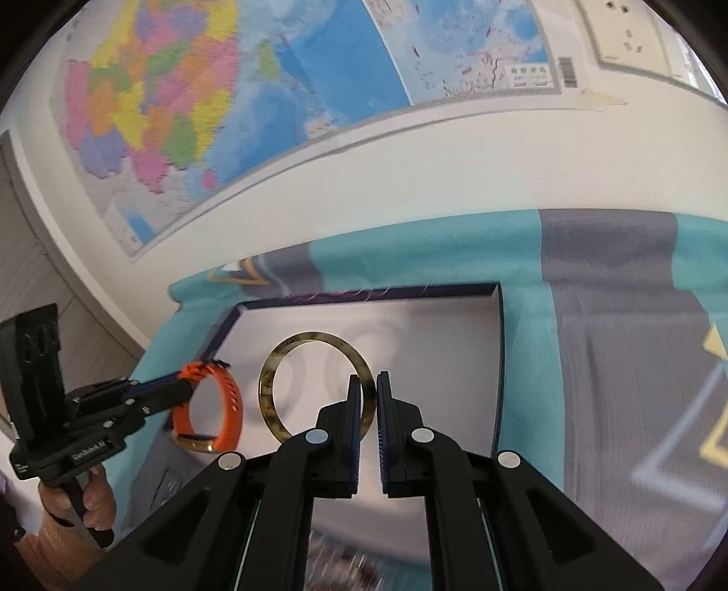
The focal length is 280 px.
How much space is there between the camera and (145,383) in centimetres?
15.5

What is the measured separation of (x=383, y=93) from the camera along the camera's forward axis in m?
0.185

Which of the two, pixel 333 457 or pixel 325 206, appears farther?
pixel 325 206

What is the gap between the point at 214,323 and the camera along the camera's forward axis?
385 mm

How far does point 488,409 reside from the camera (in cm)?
15.9

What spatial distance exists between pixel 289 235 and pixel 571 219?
0.323m

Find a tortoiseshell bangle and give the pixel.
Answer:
[267, 387]

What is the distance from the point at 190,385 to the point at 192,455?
0.413 feet

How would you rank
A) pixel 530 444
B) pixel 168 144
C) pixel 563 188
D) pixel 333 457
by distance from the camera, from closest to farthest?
pixel 333 457 → pixel 530 444 → pixel 563 188 → pixel 168 144

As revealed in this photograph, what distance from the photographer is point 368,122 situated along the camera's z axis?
0.209 meters

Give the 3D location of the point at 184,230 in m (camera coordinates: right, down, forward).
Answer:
(-0.318, -0.146, 0.396)

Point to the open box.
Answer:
(498, 363)

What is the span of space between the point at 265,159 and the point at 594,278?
364 millimetres

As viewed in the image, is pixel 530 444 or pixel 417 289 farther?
pixel 417 289

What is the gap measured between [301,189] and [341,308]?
0.145m

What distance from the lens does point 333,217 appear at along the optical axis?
0.301 meters

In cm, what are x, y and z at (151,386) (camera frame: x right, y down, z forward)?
(-15.2, 5.2, 15.0)

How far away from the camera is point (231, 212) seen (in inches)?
13.29

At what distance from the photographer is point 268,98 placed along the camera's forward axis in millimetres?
206
